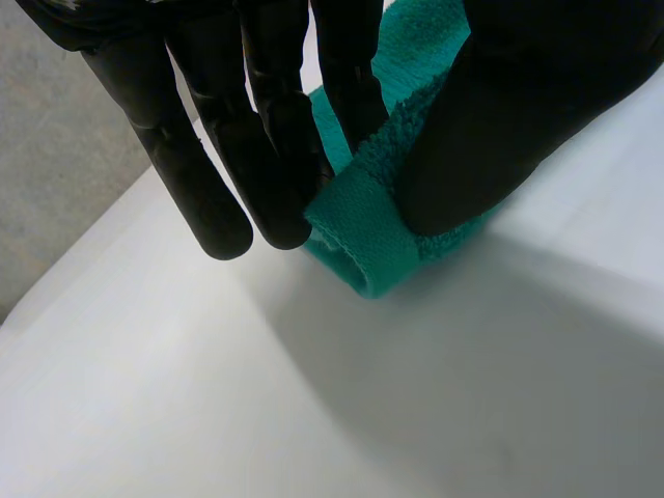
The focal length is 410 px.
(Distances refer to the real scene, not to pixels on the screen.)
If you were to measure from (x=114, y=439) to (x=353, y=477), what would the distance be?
0.142 meters

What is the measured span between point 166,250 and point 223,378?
0.550 ft

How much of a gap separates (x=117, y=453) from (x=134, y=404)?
0.078ft

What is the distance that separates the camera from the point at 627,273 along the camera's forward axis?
10.2 cm

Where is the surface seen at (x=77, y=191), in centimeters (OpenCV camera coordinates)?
(-33.5, -8.0, 53.0)

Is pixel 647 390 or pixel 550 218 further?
pixel 550 218

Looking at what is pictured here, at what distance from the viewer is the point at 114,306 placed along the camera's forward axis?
30.5 cm

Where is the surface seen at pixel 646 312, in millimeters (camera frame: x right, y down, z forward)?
(73, 14, 94)

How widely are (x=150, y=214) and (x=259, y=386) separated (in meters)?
0.302

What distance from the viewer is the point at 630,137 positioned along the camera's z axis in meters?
0.127

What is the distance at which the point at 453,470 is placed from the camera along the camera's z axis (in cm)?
9.8

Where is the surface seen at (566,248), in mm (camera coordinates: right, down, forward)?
(67, -1, 115)

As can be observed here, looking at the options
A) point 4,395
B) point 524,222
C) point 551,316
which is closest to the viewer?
point 551,316

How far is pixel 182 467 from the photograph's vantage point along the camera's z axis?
15.5 centimetres

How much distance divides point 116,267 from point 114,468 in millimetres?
221

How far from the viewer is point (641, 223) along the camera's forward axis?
10.8 cm

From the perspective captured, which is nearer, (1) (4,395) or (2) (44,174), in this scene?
(1) (4,395)

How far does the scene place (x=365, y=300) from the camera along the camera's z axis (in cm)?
15.0

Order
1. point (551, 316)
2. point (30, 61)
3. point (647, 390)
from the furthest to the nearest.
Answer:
1. point (30, 61)
2. point (551, 316)
3. point (647, 390)

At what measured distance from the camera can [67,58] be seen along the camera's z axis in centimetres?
47.9

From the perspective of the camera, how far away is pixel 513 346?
4.24 inches

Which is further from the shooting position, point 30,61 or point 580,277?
point 30,61

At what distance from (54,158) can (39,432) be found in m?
0.381
